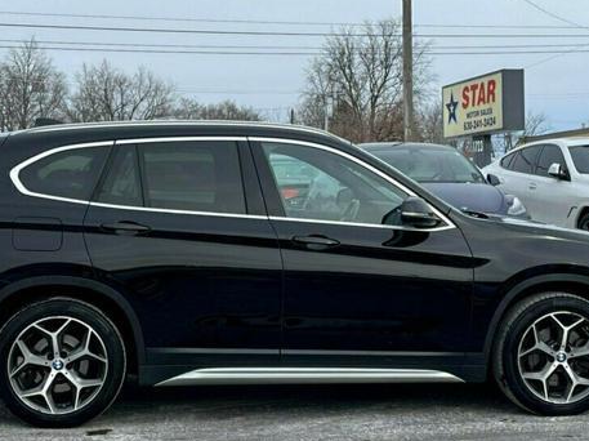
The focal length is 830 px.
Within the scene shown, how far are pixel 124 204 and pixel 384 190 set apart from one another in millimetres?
1501

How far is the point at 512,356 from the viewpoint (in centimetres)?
486

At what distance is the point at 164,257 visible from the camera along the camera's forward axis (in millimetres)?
4573

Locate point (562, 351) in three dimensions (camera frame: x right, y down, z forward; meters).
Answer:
(1.57, 0.77, 4.91)

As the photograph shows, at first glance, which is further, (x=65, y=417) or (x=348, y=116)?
(x=348, y=116)

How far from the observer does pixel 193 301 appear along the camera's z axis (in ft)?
15.1

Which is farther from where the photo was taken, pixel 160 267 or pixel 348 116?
pixel 348 116

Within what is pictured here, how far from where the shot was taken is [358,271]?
469 cm

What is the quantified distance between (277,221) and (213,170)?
0.48m

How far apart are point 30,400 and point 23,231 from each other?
94cm

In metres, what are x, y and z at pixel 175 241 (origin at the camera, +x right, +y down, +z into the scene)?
(-0.66, 0.12, 4.59)

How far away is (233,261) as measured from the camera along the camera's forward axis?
15.1ft

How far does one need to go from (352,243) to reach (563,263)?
1.26 meters

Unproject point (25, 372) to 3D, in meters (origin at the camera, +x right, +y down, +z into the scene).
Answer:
(-1.49, 0.84, 4.56)

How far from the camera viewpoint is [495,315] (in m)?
4.83

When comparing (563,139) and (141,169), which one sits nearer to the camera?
(141,169)

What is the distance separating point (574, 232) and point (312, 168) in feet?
5.38

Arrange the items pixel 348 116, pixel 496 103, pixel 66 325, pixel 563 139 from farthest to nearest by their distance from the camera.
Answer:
pixel 348 116 → pixel 496 103 → pixel 563 139 → pixel 66 325

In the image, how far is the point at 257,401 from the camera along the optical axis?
5281 mm

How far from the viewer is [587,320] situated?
4.92m

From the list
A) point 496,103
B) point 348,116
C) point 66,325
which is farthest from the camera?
point 348,116

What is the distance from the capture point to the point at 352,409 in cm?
511

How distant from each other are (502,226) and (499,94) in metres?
19.6
